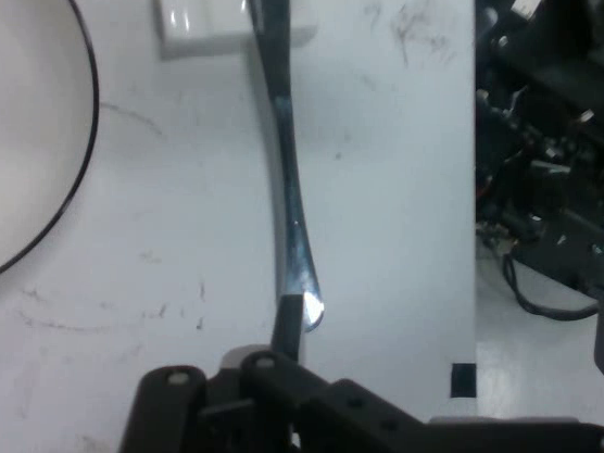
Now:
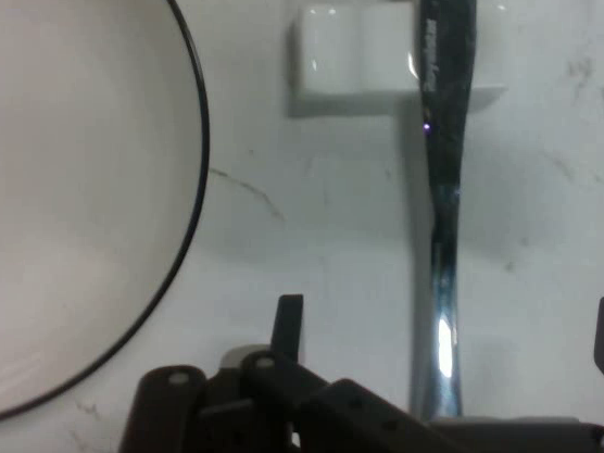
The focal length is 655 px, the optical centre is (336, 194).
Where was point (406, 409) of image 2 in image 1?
[274, 267]
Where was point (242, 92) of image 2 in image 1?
[123, 45]
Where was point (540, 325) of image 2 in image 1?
[363, 197]
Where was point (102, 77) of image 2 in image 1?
[12, 42]
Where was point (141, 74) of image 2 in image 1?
[42, 37]
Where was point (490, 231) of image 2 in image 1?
[321, 133]
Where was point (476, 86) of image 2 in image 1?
[294, 26]
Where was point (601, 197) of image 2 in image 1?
[397, 101]
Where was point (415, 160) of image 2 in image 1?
[260, 85]
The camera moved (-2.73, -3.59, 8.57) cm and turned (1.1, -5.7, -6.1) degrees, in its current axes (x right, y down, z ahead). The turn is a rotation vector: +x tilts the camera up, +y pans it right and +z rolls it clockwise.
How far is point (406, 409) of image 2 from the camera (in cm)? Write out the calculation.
In image 1: (274, 267)
Lens distortion: small
Without the rotation = (274, 267) rotated by (-1.1, 5.7, 6.1) degrees = (331, 276)
Disparity in y = 276 - 409 = -133 px
Pixels from centre = 276 - 194 = 82 px
Depth = (focal length * move down - pixels from centre * move ahead) / disparity = (655 * (-3.59) - 82 * 8.57) / (-133) = (-2351.45 - 702.74) / (-133) = -3054.19 / (-133) = 23.0 cm
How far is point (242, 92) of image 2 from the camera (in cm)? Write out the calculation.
In image 1: (123, 45)
Lens distortion: small
Without the rotation = (123, 45) rotated by (-1.1, 5.7, 6.1) degrees = (209, 44)
Disparity in y = 44 - 92 = -48 px
Pixels from centre = 44 - 194 = -150 px
Depth = (focal length * move down - pixels from centre * move ahead) / disparity = (655 * (-3.59) - (-150) * 8.57) / (-48) = (-2351.45 - (-1285.5)) / (-48) = -1065.95 / (-48) = 22.2 cm
